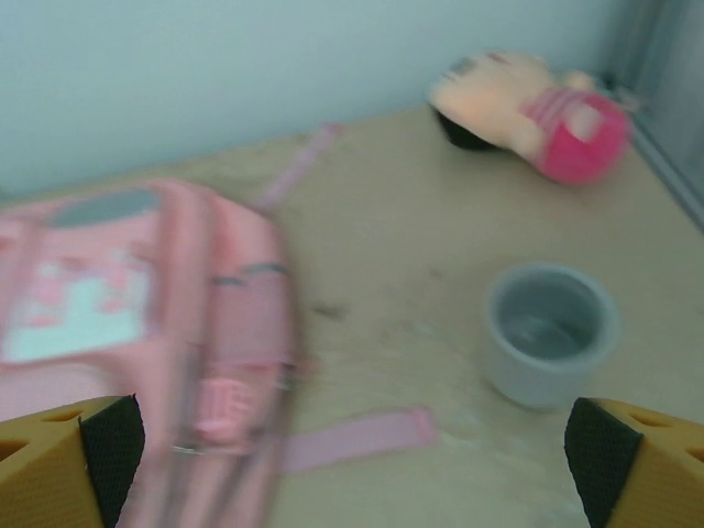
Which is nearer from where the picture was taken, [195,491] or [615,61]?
[195,491]

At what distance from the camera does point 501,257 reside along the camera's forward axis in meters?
0.38

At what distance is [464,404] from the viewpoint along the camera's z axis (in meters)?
0.31

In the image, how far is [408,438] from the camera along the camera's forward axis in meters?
0.30

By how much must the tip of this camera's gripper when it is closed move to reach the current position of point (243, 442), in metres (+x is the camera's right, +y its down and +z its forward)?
(-0.072, 0.088, 0.196)

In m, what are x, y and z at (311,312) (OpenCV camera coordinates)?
(-0.033, 0.046, 0.384)

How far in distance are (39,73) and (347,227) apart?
1.426 feet

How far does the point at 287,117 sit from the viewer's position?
593 mm

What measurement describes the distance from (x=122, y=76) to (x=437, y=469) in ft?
1.83

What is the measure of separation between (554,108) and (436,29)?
0.22 meters

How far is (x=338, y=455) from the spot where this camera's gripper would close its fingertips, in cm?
23.8

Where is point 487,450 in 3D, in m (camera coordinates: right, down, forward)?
(0.093, 0.128, 0.291)

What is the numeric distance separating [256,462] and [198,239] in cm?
19.0

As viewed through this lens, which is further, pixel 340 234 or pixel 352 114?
pixel 352 114

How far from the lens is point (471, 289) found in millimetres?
366

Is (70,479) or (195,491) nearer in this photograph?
(70,479)

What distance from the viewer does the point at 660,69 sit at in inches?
18.55

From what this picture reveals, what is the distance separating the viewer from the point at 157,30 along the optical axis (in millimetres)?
495

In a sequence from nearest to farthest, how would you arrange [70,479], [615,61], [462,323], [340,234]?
[70,479] < [462,323] < [340,234] < [615,61]

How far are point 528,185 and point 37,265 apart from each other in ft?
1.47

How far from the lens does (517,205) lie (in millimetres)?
411

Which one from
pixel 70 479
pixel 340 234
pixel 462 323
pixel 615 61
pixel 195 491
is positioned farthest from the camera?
pixel 615 61

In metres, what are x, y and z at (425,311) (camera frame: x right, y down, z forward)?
(0.063, 0.042, 0.363)

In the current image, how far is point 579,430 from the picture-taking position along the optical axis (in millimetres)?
89

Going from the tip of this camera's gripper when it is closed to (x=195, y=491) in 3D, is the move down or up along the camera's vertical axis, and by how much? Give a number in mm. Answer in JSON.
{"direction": "down", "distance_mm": 110}

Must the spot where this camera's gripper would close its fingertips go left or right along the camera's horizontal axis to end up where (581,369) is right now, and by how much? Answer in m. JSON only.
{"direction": "right", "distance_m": 0.129}

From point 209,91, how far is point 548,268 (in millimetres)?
472
